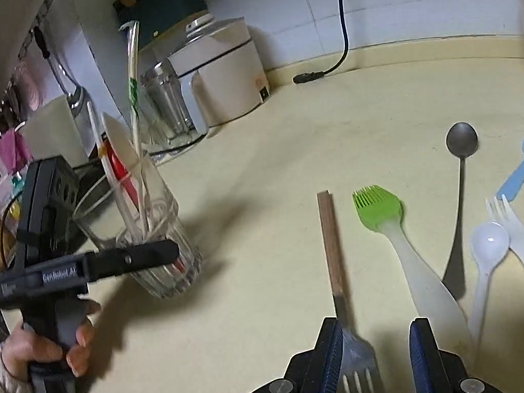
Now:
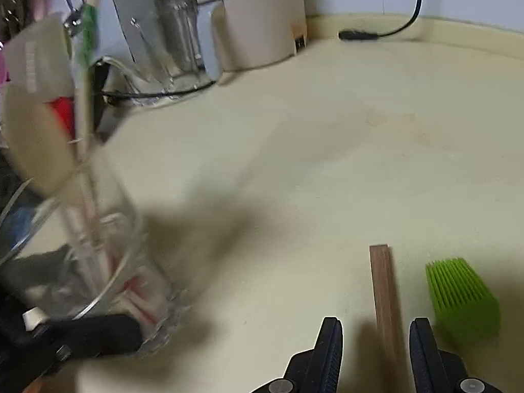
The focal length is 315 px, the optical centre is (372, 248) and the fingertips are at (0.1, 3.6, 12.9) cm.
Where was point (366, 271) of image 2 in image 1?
[315, 208]
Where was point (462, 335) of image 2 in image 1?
[375, 218]
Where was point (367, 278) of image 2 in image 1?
[316, 212]
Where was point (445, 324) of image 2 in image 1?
[362, 217]
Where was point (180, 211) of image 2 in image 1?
[196, 215]
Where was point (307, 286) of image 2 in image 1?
[281, 227]
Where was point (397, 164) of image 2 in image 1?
[337, 151]
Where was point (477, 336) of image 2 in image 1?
[386, 217]
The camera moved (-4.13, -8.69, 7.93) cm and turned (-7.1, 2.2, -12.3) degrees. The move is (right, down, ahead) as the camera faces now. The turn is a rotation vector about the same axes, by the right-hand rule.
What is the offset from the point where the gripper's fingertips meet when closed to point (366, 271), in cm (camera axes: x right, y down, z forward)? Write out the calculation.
Match in image 1: (315, 208)
Lens distortion: small
With the camera's turn undone = (315, 208) rotated by (7.1, -2.2, 12.3) degrees = (315, 154)
Disparity in y = 154 - 271 = -117 px
Pixels from centre = 154 - 248 = -94 px
Depth = (focal length * move down - pixels from centre * move ahead) / disparity = (315 * (-8.69) - (-94) * 7.93) / (-117) = (-2737.35 - (-745.42)) / (-117) = -1991.93 / (-117) = 17.0 cm
Right of the camera = (x - centre x) * depth / focal length = (366 - 372) * 17.0 / 315 = -0.3 cm
Down from the camera = (y - centre y) * depth / focal length = (271 - 248) * 17.0 / 315 = 1.2 cm
Offset = (right, down, depth) - fingertips = (-0.3, 1.2, 17.0) - (0.1, 3.6, 12.9) = (-0.4, -2.4, 4.1) cm
Between the fingers? no
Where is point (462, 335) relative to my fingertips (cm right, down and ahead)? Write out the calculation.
Match in image 1: (375, 218)
Lens distortion: small
With the camera's turn undone = (375, 218) rotated by (7.1, -2.2, 12.3) degrees = (374, 178)
Disparity in y = 178 - 335 = -157 px
Pixels from centre = 178 - 248 = -70 px
Depth = (focal length * move down - pixels from centre * move ahead) / disparity = (315 * (-8.69) - (-70) * 7.93) / (-157) = (-2737.35 - (-555.1)) / (-157) = -2182.25 / (-157) = 13.9 cm
Right of the camera ≈ 4.2 cm
Down from the camera ≈ 4.0 cm
Offset = (right, down, depth) - fingertips = (4.2, 4.0, 13.9) - (0.1, 3.6, 12.9) = (4.1, 0.4, 1.0) cm
Between the fingers? maybe
